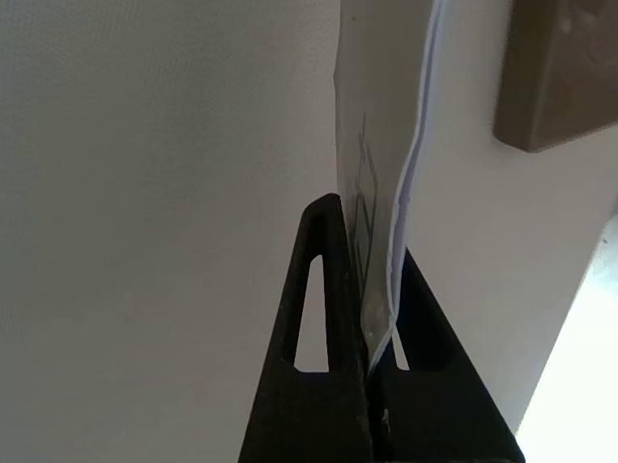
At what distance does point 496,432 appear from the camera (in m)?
0.076

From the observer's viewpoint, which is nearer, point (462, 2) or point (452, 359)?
point (452, 359)

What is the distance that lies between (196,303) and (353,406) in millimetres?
148

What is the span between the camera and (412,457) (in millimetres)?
74

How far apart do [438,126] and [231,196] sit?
0.090 meters

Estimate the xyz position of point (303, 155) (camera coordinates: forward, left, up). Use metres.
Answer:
(0.192, 0.003, 0.027)

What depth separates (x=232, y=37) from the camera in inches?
5.96

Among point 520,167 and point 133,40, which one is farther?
point 520,167

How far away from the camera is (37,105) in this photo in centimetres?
14.0

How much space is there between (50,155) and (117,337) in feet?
0.294

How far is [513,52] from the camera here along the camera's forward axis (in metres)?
0.200

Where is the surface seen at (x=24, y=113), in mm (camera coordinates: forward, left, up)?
(140, 77, 32)

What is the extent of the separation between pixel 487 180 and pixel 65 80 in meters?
0.190

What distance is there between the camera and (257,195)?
0.194 metres

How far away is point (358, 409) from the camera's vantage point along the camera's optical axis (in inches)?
3.16

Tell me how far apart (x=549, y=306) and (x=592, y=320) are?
2.780 ft

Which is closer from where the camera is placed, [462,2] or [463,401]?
[463,401]

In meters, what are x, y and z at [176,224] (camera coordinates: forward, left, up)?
(0.187, 0.048, 0.002)

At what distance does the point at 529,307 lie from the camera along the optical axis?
0.373 metres

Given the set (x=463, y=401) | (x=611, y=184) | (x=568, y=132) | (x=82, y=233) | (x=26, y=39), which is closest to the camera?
(x=463, y=401)

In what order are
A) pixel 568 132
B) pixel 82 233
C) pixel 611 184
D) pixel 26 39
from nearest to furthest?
1. pixel 26 39
2. pixel 82 233
3. pixel 568 132
4. pixel 611 184

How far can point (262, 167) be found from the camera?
0.613ft

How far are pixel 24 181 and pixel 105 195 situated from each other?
0.079 ft
